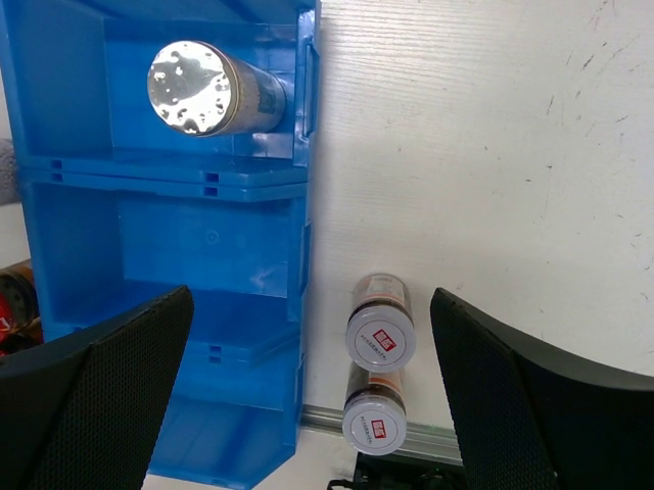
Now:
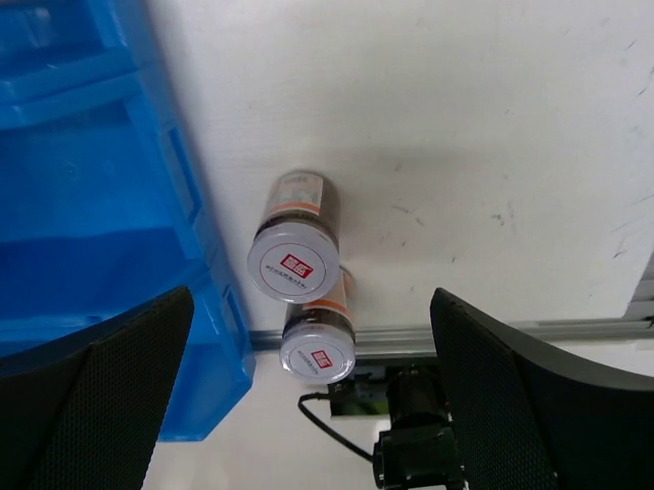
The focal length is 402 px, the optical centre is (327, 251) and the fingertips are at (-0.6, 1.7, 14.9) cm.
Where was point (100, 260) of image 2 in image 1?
[215, 310]
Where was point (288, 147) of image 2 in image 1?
[380, 255]
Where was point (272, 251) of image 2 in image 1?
[369, 324]
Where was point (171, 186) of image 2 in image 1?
[298, 263]
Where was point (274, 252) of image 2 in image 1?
[370, 326]
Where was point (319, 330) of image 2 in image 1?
[382, 401]
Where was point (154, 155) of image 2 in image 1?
[295, 239]
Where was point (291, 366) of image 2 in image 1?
[351, 432]
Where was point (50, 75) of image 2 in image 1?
[268, 175]
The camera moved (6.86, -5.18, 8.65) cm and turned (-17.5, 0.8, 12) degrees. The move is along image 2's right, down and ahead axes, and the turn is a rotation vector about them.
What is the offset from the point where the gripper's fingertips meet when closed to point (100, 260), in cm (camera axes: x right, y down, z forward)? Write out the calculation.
In image 1: (215, 310)
Lens distortion: small
Corrected for the turn = (215, 310) rotated by (17.5, -0.8, -12) degrees = (212, 210)
Disparity in x = 212 - 100 = 112 px
Pixels from centre = 212 - 327 = -115 px
Depth = (focal length · move right - pixels from centre · move ahead) / disparity = (402 · 6.86 - (-115) · 8.65) / 112 = (2757.72 - (-994.75)) / 112 = 3752.47 / 112 = 33.5 cm
Right of the camera ≈ -19.1 cm
Down from the camera ≈ 0.8 cm
From the fingertips = (right, down, depth) - fingertips = (-19.1, 0.8, 33.5) - (-0.6, 1.7, 14.9) = (-18.5, -0.9, 18.6) cm
Between the fingers? no
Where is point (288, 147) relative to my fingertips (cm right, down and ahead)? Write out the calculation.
In image 1: (380, 255)
Lens distortion: small
Corrected for the turn = (380, 255) rotated by (17.5, -0.8, -12) degrees = (363, 118)
Disparity in x = 363 - 288 = 75 px
Pixels from centre = 363 - 327 = 36 px
Depth = (focal length · move right - pixels from centre · move ahead) / disparity = (402 · 6.86 - 36 · 8.65) / 75 = (2757.72 - 311.4) / 75 = 2446.32 / 75 = 32.6 cm
Right of the camera = (x - centre x) · depth / focal length = (288 - 327) · 32.6 / 402 = -3.2 cm
Down from the camera = (y - centre y) · depth / focal length = (147 - 251) · 32.6 / 402 = -8.4 cm
From the fingertips = (right, down, depth) - fingertips = (-3.2, -8.4, 32.6) - (-0.6, 1.7, 14.9) = (-2.6, -10.1, 17.7) cm
Between the fingers? no
